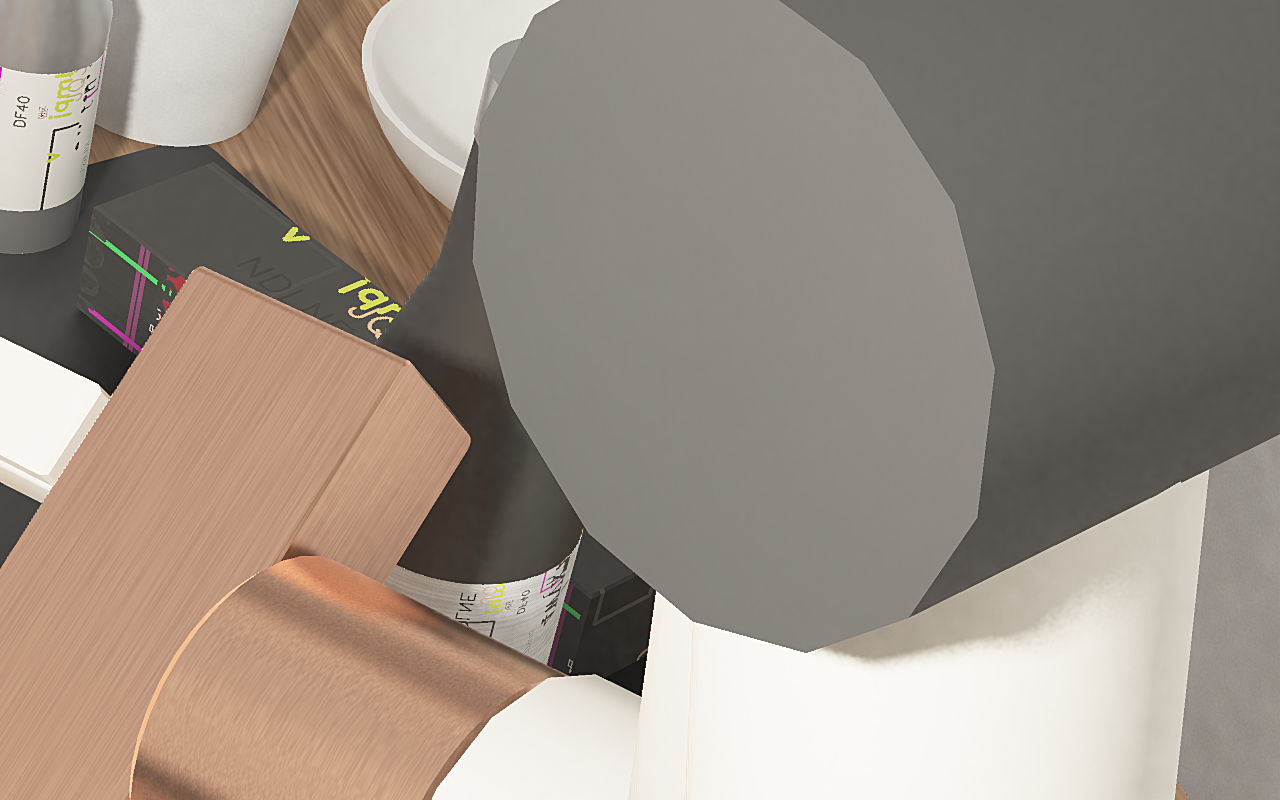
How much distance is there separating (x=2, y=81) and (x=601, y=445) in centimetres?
57.6

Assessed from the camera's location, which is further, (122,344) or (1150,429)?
(122,344)

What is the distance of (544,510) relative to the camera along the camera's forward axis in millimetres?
926

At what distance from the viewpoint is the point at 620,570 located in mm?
1075

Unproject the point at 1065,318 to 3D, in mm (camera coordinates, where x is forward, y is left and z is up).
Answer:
(560, -57, 11)

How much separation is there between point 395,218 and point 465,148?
0.043 metres

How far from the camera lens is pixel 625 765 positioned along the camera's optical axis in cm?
76.8

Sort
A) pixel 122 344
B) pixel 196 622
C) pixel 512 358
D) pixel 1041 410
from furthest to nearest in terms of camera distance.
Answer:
pixel 122 344
pixel 196 622
pixel 512 358
pixel 1041 410

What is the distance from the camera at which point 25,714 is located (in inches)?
32.64

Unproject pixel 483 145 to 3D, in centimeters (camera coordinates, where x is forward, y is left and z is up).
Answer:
(61.0, 2.3, 3.7)

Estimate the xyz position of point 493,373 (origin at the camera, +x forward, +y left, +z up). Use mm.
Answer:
(909, 32, 6)

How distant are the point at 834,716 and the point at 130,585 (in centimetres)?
25.2

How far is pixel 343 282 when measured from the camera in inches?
45.25

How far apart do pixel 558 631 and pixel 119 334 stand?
0.556 ft

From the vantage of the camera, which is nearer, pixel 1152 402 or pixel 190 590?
pixel 1152 402

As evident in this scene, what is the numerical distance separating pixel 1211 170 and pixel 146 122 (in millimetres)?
699

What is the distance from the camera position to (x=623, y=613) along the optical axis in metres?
1.083

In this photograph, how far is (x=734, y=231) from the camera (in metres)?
0.578

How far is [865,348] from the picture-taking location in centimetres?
56.6

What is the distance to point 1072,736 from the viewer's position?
24.40 inches

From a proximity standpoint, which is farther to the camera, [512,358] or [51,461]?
[51,461]

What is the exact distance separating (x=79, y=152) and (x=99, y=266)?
0.039 meters

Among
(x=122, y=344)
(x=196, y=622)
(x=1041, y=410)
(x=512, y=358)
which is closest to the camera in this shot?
(x=1041, y=410)
